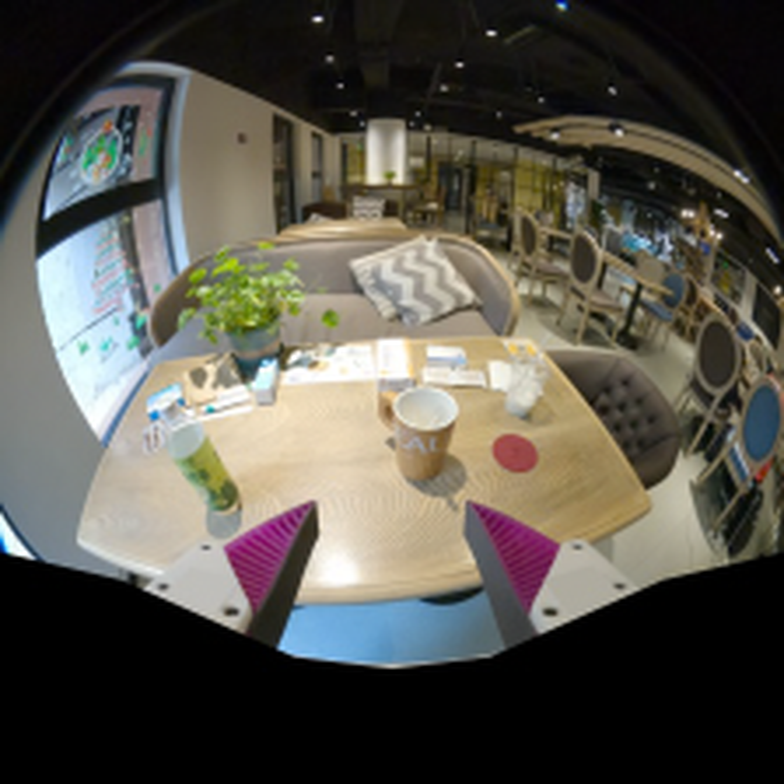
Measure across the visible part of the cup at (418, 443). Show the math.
True size: about 13.5 cm
Edge pixels: (418, 390), (418, 477)
Size in the image = 477 - 390 = 87 px
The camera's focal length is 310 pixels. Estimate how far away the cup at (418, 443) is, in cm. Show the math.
Depth = focal length * true size / size in the image = 310 * 13.5 / 87 = 48.1 cm
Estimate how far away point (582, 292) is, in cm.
213.0
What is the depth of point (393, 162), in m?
4.030
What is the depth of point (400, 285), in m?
1.357
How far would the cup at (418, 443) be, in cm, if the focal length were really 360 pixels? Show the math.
Depth = focal length * true size / size in the image = 360 * 13.5 / 87 = 55.9 cm
